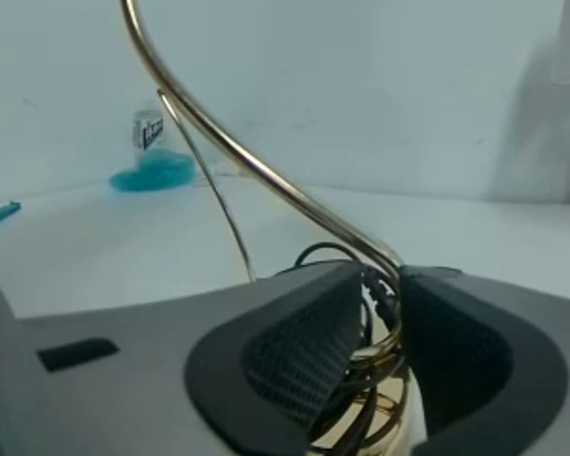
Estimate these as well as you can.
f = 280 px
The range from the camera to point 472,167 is 390 millimeters.
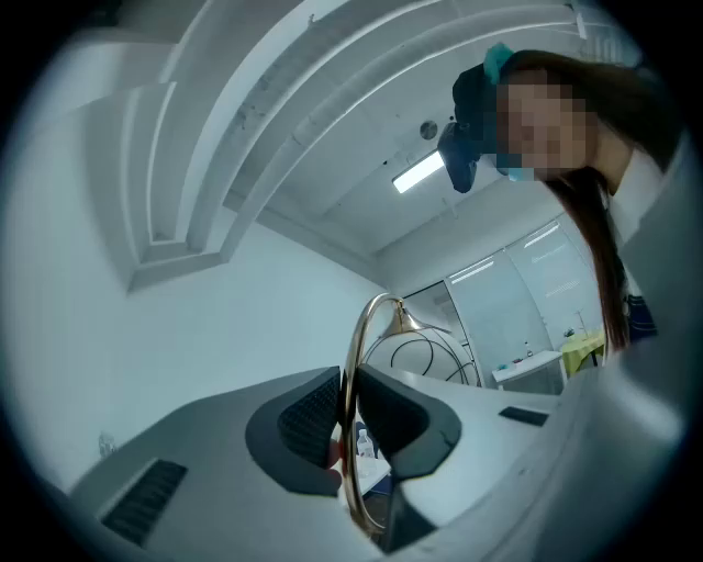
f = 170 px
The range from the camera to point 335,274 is 1844 millimeters.
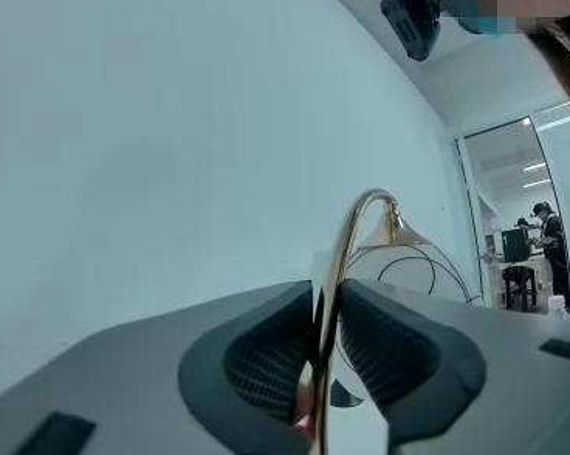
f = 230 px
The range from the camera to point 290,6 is 668 millimeters.
